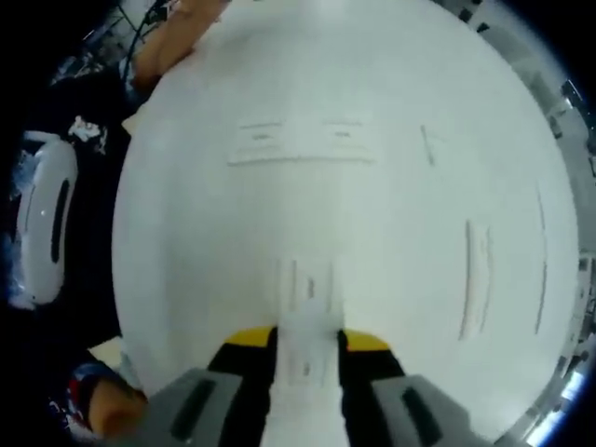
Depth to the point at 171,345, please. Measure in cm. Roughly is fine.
12
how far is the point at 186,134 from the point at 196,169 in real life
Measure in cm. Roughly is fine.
4
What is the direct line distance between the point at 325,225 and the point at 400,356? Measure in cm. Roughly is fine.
12
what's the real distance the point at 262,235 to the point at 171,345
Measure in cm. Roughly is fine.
13
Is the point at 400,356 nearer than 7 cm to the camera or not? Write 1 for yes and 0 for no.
0
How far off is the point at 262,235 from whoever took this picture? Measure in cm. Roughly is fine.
13
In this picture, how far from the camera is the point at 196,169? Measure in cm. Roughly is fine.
13
